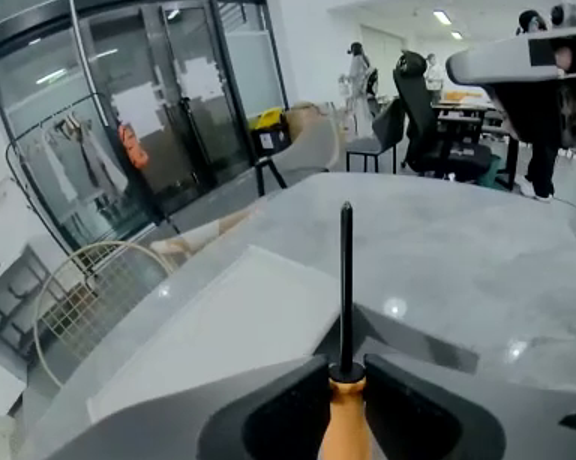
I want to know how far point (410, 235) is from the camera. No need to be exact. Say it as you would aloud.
Thirty-one centimetres.
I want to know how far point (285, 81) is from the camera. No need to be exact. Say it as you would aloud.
Three hundred thirty-six centimetres.
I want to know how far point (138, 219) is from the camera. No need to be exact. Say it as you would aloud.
Two hundred fifty-eight centimetres.
